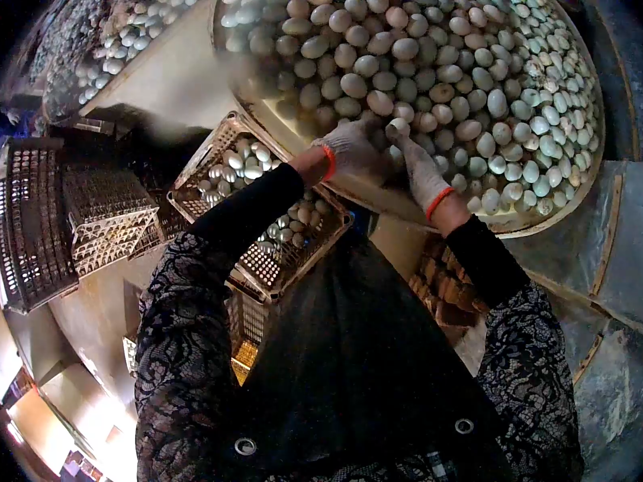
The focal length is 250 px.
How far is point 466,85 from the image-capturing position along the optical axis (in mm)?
333

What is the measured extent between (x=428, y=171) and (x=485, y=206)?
0.174 meters

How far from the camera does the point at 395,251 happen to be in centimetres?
129.6

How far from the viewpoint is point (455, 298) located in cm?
95.7

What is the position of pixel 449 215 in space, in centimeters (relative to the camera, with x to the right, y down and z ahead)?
(18.2, -3.8, 31.7)

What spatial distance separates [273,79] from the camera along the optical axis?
0.349m

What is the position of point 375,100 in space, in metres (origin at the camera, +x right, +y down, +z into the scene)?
(0.087, -0.238, 0.360)

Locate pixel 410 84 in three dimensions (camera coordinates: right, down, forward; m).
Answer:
(0.152, -0.280, 0.352)

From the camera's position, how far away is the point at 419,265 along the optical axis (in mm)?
1268

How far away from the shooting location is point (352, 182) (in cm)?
38.0

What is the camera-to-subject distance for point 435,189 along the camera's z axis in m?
0.319

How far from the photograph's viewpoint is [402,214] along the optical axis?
39.9 centimetres

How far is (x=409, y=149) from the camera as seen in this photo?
32.9 cm
